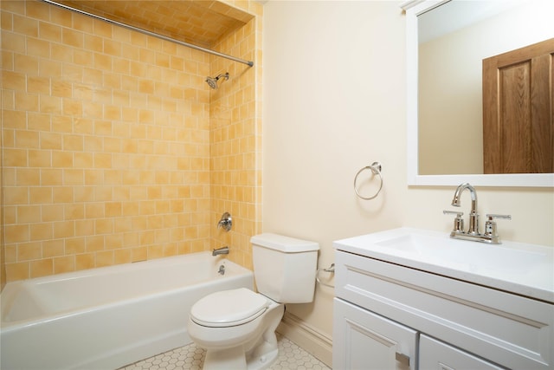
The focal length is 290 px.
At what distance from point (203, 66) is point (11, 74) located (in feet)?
4.72

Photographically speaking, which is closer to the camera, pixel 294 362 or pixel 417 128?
pixel 417 128

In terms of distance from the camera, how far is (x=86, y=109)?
2254 mm

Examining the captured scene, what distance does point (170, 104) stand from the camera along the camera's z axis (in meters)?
2.63

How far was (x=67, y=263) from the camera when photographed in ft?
7.25

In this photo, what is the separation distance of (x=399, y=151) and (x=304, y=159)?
2.21 feet

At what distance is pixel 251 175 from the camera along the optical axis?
232cm

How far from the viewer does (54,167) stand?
215 cm

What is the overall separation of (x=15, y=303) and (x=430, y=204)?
97.2 inches

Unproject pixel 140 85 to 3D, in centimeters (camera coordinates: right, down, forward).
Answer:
(-117, -86, 248)

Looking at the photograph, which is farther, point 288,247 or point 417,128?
point 288,247

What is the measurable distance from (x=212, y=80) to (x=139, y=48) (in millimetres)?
680

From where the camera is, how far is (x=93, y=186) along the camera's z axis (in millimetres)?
2299

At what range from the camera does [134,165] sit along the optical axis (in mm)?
2473

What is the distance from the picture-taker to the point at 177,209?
2.69 metres

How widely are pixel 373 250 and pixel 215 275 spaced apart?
1.90m

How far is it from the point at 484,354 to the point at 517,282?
0.70ft

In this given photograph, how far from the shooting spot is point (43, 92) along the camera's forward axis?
2.08m

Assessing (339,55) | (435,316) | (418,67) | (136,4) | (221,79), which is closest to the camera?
(435,316)

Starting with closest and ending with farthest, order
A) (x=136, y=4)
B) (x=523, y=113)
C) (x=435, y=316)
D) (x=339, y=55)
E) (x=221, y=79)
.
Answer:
(x=435, y=316) < (x=523, y=113) < (x=339, y=55) < (x=136, y=4) < (x=221, y=79)

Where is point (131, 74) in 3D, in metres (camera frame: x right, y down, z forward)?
(-1.23, -0.94, 2.44)

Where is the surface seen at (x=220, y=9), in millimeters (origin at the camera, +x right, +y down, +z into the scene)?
(-425, -1317, 2164)
